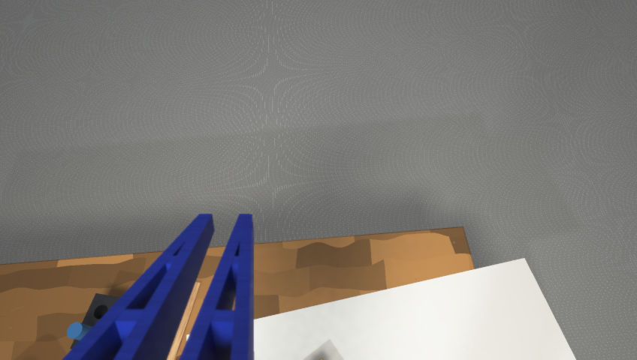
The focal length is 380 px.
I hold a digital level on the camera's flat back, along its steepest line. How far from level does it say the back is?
31 deg.
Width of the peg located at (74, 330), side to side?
0.016 metres.
